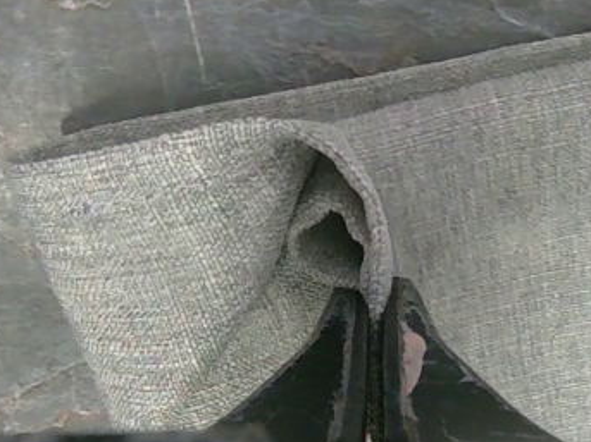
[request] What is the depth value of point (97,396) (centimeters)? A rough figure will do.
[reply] 17 cm.
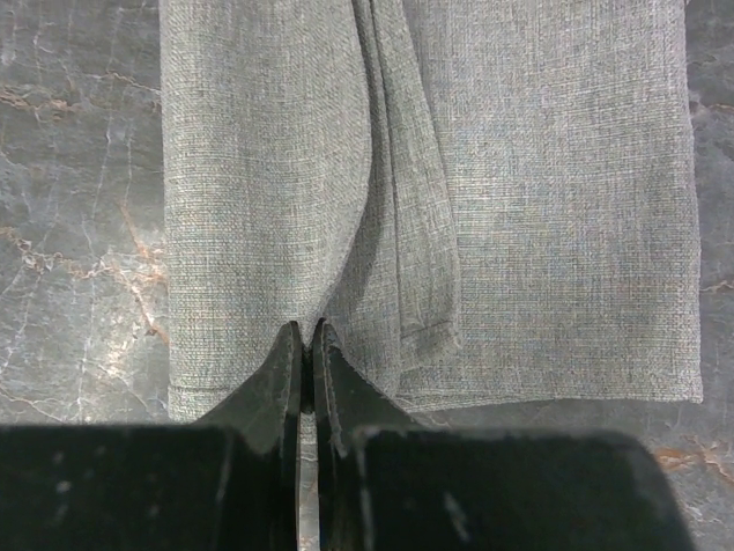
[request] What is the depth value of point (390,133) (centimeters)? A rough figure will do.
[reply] 17 cm.
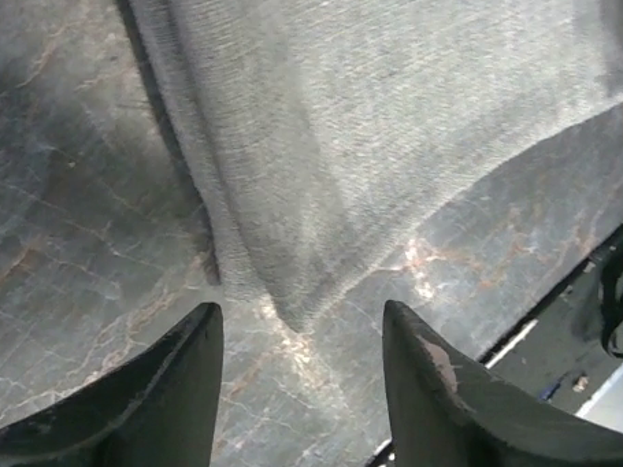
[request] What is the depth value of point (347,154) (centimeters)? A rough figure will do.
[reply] 17 cm.
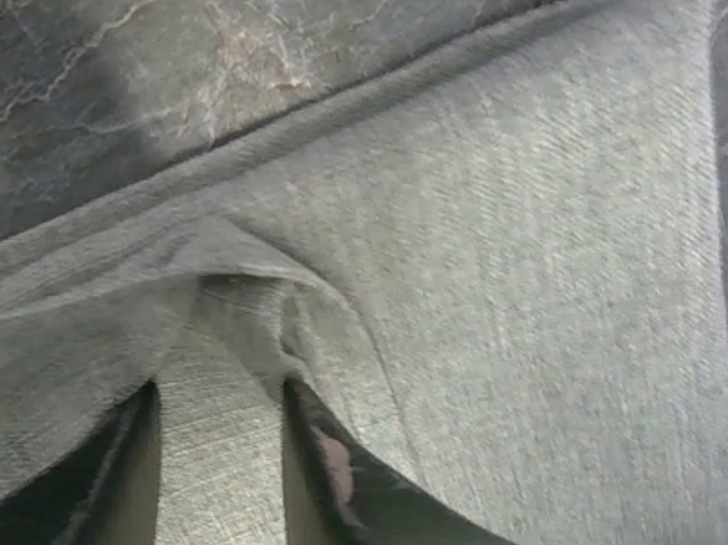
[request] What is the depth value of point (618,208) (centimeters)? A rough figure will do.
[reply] 17 cm.
